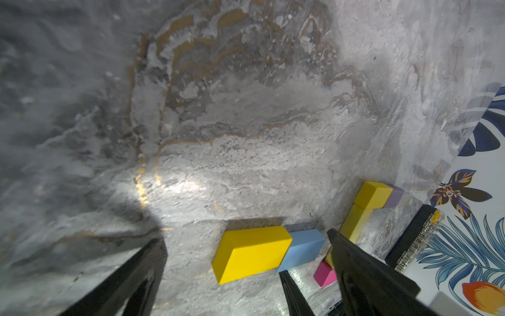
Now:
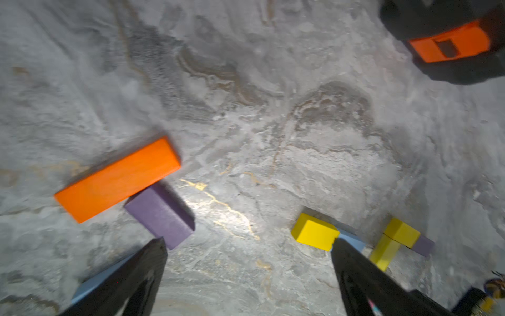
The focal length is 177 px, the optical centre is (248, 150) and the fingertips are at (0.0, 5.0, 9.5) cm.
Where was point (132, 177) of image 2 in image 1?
out of view
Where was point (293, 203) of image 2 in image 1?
[219, 232]
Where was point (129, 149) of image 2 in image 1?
out of view
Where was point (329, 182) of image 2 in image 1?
[276, 177]
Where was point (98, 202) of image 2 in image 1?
out of view
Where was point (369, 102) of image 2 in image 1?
[331, 11]
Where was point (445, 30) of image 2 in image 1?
out of view
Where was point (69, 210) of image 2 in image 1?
out of view
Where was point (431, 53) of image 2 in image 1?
out of view
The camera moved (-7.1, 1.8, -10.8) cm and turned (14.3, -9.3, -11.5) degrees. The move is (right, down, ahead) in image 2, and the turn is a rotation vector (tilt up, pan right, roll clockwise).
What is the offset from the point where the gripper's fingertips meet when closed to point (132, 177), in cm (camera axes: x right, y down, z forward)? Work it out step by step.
Same point in image 1: out of view, so can't triangulate
Depth ≈ 14.6 cm
Right of the camera = (x - centre x) * depth / focal length = (132 - 248) * 14.6 / 177 = -9.6 cm
Down from the camera = (y - centre y) * depth / focal length = (177 - 150) * 14.6 / 177 = 2.2 cm
From the fingertips = (right, down, depth) - fingertips = (-9.6, 2.2, 14.6) - (0.0, 5.0, 9.5) = (-9.6, -2.8, 5.1) cm
Between the fingers? no
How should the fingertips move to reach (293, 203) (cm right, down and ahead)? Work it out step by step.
Same point in image 1: (219, 232)
Lens distortion: small
Corrected for the turn = (219, 232) rotated by (-14.3, 9.3, 11.5) degrees = (223, 285)
Disparity in y = 285 - 203 = 82 px
Pixels from centre = 285 - 150 = 135 px
Depth = (focal length * move down - pixels from centre * move ahead) / disparity = (177 * 1.8 - 135 * (-10.8)) / 82 = (318.6 - (-1458)) / 82 = 1776.6 / 82 = 21.7 cm
Right of the camera ≈ 5.5 cm
Down from the camera ≈ 6.2 cm
From the fingertips = (right, down, depth) - fingertips = (5.5, 6.2, 21.7) - (0.0, 5.0, 9.5) = (5.5, 1.2, 12.2) cm
Between the fingers? no
